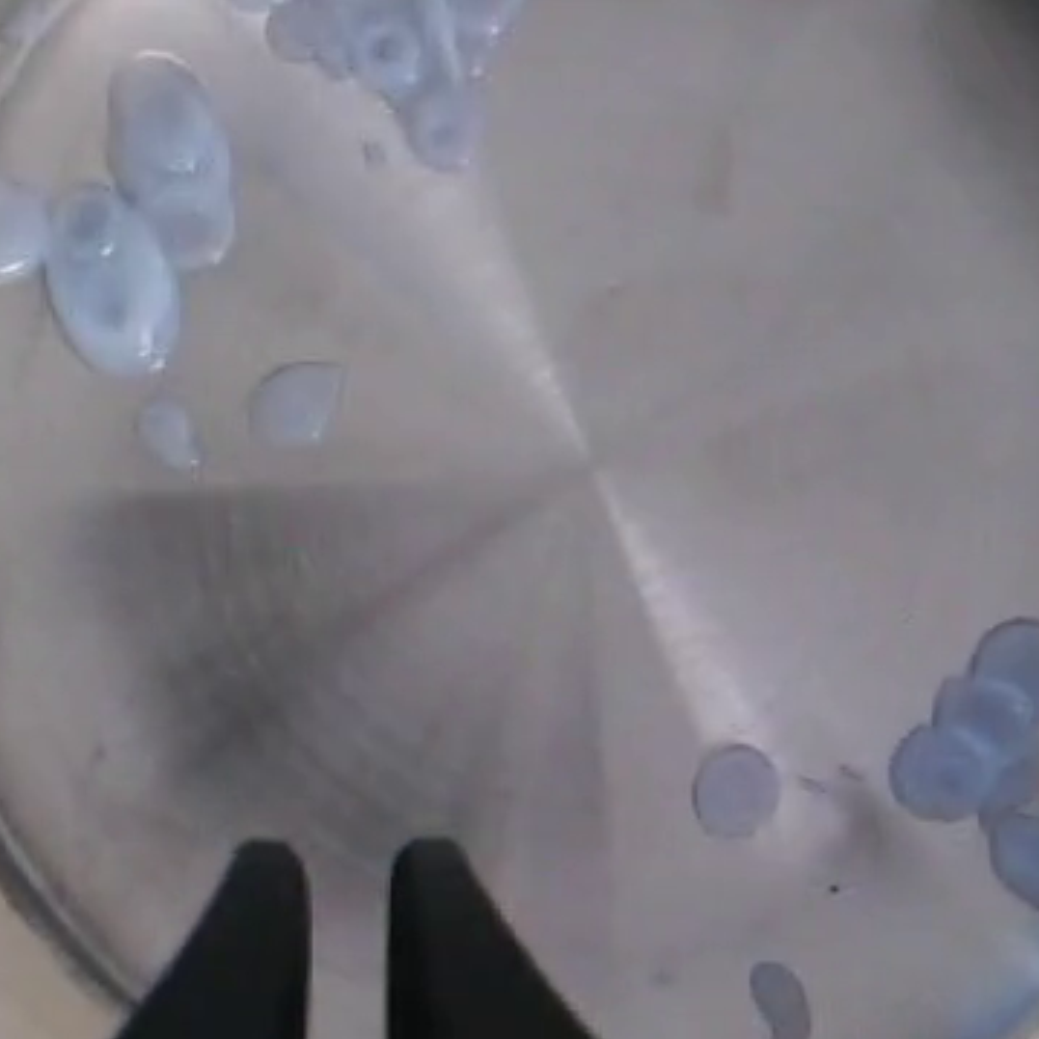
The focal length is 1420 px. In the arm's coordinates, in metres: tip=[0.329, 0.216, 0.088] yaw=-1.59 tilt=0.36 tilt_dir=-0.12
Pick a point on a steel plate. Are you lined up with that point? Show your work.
Steel plate: pixel (609, 481)
Where the gripper would land: (333, 780)
Offset right in the picture ~ 0.040 m
Offset up in the picture ~ 0.045 m
Picture right, in the arm's axes = (cos(yaw), sin(yaw)) = (cos(-1.59), sin(-1.59)) = (-0.019, -1.000)
Picture up, in the arm's axes = (-sin(yaw), cos(yaw)) = (1.000, -0.019)
Move = offset right * picture right + offset up * picture up = 0.040 * (-0.019, -1.000) + 0.045 * (1.000, -0.019) = (0.044, -0.041) m
New position = tip + move = (0.329, 0.216) + (0.044, -0.041) = (0.373, 0.175) m
Distance to move = sqrt(0.044**2 + (-0.041)**2) = 0.060 m
Lined up (within 0.02 m)? 0.060 >= 0.02, so no
